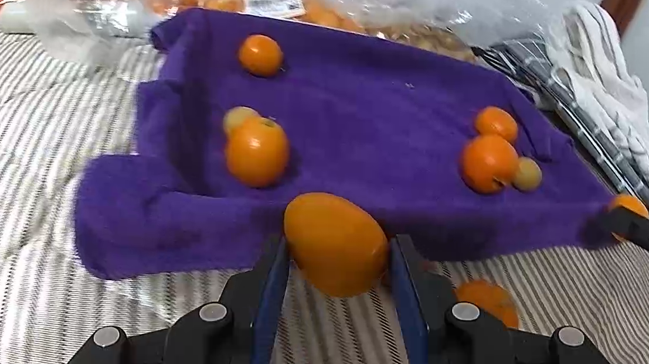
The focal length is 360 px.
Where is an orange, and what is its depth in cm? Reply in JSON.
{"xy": [338, 246], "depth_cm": 11.1}
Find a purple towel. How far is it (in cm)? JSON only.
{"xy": [377, 119], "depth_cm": 27.8}
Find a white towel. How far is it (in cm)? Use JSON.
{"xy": [585, 53], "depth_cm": 39.2}
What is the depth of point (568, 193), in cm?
27.3
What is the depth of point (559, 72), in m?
0.394
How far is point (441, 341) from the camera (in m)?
0.071
